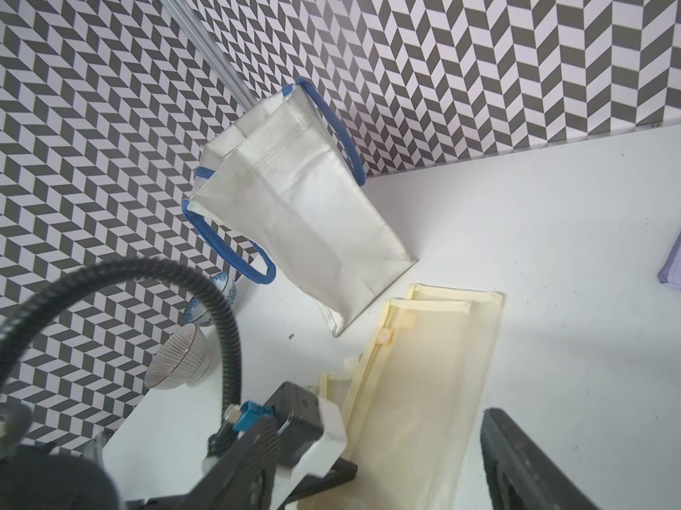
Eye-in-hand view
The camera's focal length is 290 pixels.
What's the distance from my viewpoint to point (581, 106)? 0.344m
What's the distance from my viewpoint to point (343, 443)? 0.170m
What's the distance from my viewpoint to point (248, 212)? 0.303m
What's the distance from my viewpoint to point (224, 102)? 0.720m
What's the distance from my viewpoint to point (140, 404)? 0.574m
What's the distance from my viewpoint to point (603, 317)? 0.222m
